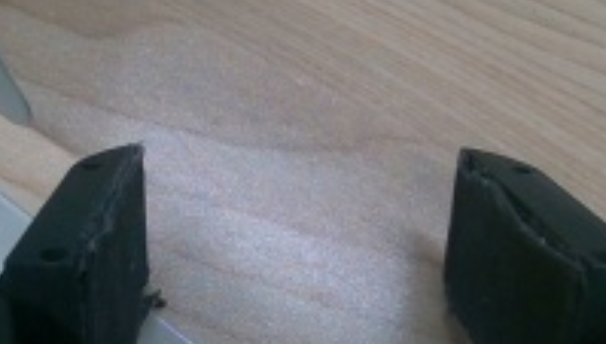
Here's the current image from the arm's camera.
If I drew a straight line from the spot at pixel (196,278) to the spot at pixel (583,181), how long would it be?
1. 5 cm
2. 14 cm
3. 10 cm
4. 7 cm
-> 4. 7 cm
If I drew a straight line from the spot at pixel (226,83) to the spot at pixel (56,175), how long would it be?
1. 4 cm
2. 2 cm
3. 7 cm
-> 1. 4 cm
If I drew a straight line from the spot at pixel (284,172) to the spot at pixel (373,305), how long would it be?
1. 25 cm
2. 3 cm
3. 6 cm
4. 12 cm
-> 2. 3 cm
Where along the depth axis is the spot at pixel (226,83), counting from the camera?
1. 20 cm
2. 33 cm
3. 13 cm
4. 52 cm
-> 3. 13 cm
Let me know the depth of the spot at pixel (373,305).
1. 44 cm
2. 22 cm
3. 90 cm
4. 11 cm
-> 4. 11 cm
Please tell me the depth of the spot at pixel (583,181) as seen from the camera.
1. 12 cm
2. 19 cm
3. 8 cm
-> 1. 12 cm
